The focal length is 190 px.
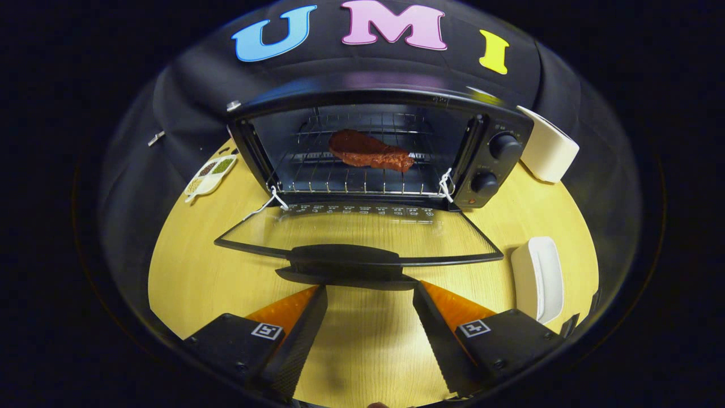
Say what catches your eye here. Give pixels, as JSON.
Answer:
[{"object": "wire rack", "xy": [351, 178]}, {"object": "tabletop", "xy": [187, 272]}]

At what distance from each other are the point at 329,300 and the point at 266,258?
0.375 ft

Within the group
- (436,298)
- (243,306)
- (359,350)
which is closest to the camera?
(436,298)

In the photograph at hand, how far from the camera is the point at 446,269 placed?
0.21m

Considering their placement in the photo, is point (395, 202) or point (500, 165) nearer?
point (500, 165)

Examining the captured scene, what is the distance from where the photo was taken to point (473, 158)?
17.1 centimetres

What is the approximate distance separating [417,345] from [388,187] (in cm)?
24.0

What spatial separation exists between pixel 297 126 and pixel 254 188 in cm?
16.7

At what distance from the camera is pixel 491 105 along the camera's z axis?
116mm

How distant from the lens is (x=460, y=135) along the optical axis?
167 mm

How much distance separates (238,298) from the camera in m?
0.19

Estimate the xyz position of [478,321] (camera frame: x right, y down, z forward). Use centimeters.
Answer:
(5.6, 6.5, 6.6)

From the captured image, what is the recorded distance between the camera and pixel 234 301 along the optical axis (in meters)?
0.18

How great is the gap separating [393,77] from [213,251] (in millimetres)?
408

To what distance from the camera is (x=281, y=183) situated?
25.6 centimetres

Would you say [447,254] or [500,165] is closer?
[500,165]

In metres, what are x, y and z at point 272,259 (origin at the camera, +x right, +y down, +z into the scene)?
(-0.133, 0.077, 0.227)

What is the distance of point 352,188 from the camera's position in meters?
0.27
